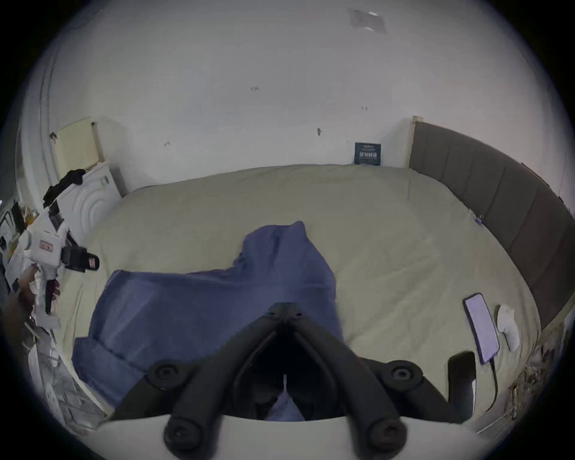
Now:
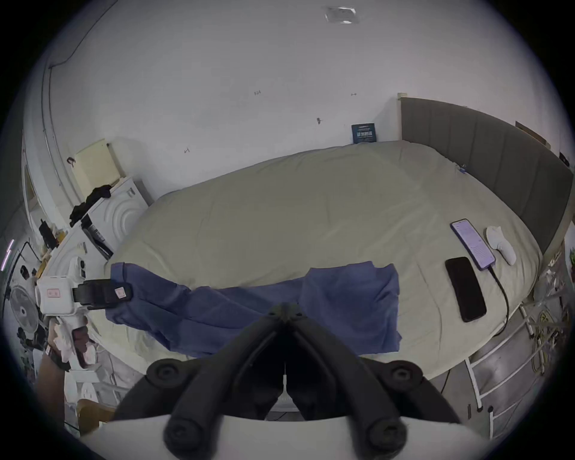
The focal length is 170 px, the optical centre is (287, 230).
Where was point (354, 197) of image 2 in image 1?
[350, 246]
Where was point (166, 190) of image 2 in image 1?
[142, 183]
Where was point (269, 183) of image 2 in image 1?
[246, 201]
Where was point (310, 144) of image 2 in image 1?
[305, 157]
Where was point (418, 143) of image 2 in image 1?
[427, 176]
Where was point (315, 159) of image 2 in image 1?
[307, 177]
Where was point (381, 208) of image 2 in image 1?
[383, 270]
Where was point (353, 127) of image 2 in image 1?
[357, 145]
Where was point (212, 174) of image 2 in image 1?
[191, 174]
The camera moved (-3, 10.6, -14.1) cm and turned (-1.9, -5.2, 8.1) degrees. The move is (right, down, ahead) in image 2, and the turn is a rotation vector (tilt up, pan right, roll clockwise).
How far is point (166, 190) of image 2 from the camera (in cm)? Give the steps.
Same point in image 1: (142, 183)
Lens distortion: too large to triangulate
Depth ≈ 124.9 cm
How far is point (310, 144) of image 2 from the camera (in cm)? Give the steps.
Same point in image 1: (305, 157)
Lens distortion: too large to triangulate
Depth ≈ 106.0 cm
